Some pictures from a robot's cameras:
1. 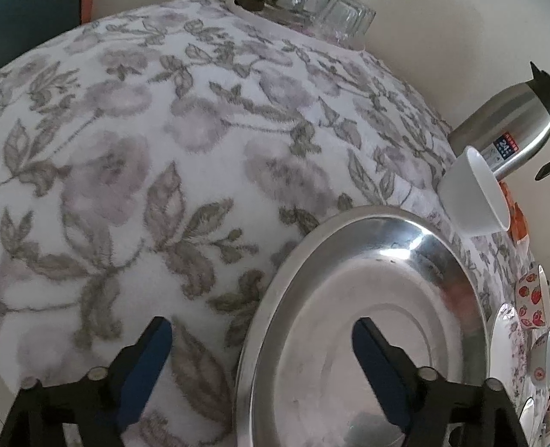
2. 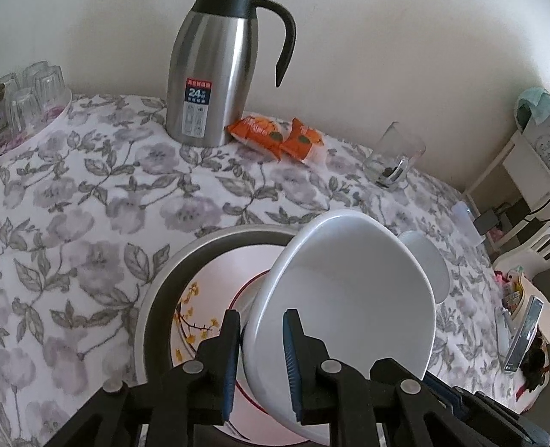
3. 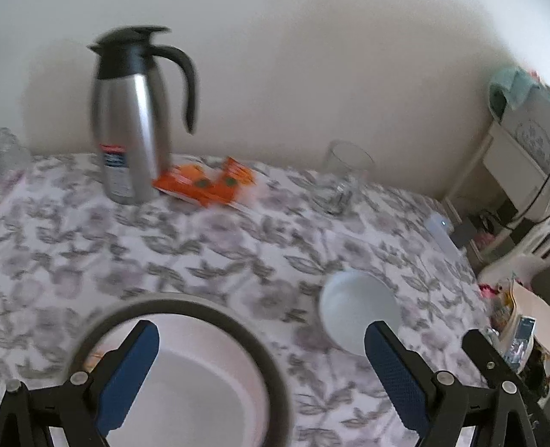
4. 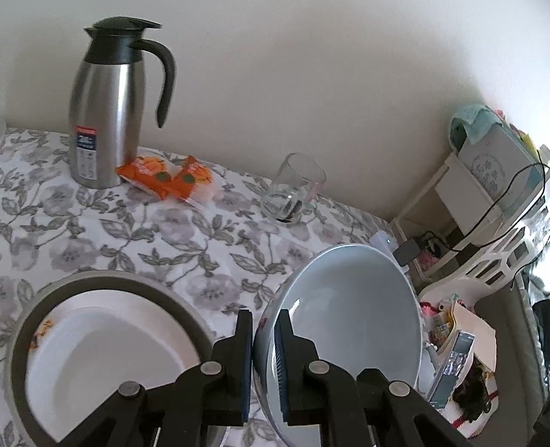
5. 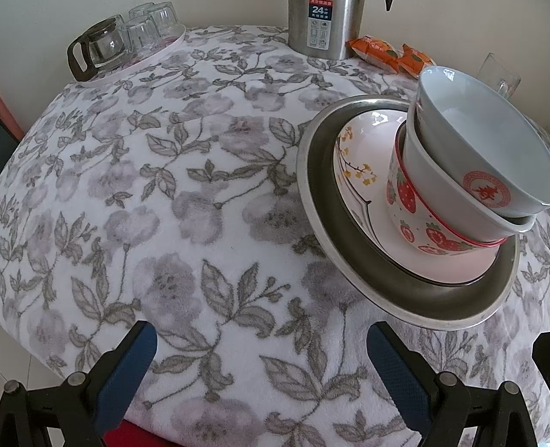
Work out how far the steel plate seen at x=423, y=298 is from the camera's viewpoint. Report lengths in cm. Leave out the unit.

15.6

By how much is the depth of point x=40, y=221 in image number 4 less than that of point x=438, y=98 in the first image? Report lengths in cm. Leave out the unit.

16.8

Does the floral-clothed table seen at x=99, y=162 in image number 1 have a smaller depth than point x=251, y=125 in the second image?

yes

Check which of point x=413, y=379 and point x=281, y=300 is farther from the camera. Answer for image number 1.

point x=281, y=300

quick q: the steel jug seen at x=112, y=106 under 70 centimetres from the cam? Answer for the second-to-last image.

yes

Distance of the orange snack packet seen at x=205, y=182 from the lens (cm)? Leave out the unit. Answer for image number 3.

40.3

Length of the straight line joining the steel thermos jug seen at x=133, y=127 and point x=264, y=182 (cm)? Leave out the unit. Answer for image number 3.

25.7

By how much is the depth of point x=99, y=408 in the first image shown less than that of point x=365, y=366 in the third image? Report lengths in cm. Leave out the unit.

24.9

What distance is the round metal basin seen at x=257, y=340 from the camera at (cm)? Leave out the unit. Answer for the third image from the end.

23.7

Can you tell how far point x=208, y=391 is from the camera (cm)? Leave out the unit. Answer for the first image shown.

11.1

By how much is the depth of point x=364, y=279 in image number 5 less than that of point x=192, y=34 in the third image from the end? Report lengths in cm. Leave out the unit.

19.2

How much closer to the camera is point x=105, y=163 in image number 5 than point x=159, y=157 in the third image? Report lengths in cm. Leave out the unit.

8.3

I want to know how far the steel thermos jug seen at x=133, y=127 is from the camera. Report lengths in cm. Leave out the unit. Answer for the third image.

30.2

